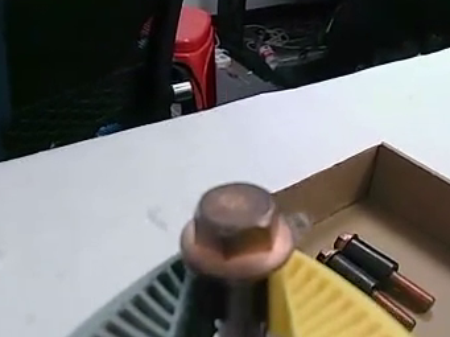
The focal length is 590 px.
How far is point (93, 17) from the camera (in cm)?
81.3
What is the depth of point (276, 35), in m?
2.694
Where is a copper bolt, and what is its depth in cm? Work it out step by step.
Pixel: (380, 266)
Opposite edges: (343, 235), (429, 309)
Size in pixels = sqrt((429 - 343)^2 + (309 - 235)^2) = 113 px
Real size ≈ 8.8 cm
Depth = focal length * real size / size in pixels = 590 * 8.8 / 113 = 45.9 cm
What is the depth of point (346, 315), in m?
0.103
